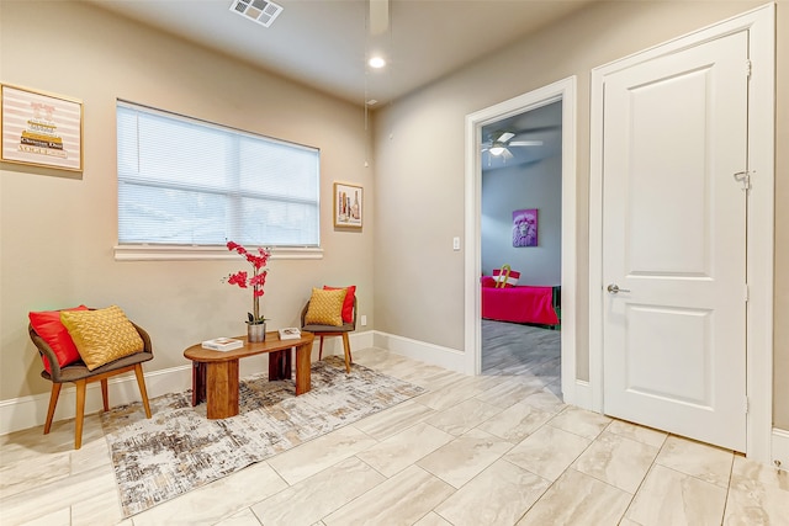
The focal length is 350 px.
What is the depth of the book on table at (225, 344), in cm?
260.0
